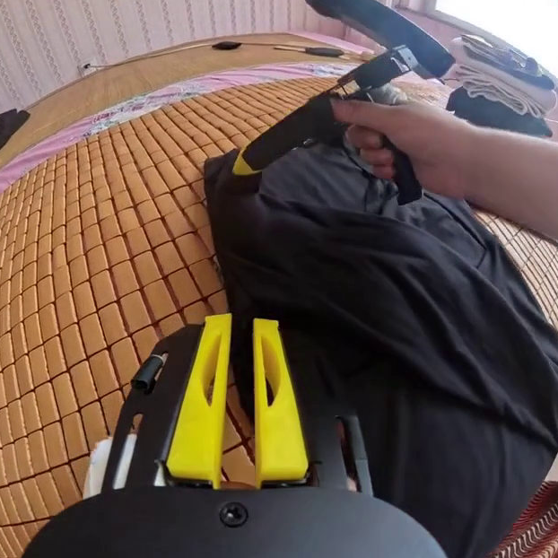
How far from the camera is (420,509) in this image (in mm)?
148

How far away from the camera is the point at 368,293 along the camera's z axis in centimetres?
23.6

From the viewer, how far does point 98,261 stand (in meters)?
0.260

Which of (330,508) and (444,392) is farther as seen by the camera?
(444,392)

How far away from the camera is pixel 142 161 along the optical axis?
0.378 meters

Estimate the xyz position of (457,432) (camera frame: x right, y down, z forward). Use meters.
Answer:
(0.186, 0.142, 0.188)

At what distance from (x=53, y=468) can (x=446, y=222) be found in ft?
1.832

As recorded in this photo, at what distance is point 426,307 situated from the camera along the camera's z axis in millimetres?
244

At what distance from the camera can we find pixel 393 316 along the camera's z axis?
23.3cm

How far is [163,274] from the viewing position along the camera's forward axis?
0.257m

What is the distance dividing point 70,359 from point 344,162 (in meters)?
0.465

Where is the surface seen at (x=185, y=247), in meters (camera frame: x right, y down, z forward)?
(-0.107, -0.039, 0.278)

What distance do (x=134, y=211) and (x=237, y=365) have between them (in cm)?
25.9

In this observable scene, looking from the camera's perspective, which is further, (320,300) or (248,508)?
(320,300)

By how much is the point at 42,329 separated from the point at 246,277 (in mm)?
251

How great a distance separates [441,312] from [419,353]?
5.8cm

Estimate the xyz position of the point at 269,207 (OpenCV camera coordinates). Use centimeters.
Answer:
(-1.0, -8.6, 30.1)

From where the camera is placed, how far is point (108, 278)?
0.815ft

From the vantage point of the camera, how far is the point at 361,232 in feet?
0.911

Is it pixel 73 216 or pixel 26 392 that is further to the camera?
pixel 73 216

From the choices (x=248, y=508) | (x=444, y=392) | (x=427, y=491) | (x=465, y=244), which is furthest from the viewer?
(x=465, y=244)

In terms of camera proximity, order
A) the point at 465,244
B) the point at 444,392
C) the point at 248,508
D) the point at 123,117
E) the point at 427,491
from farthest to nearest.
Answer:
the point at 123,117 > the point at 465,244 > the point at 444,392 > the point at 427,491 > the point at 248,508

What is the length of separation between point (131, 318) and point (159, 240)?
0.339 feet
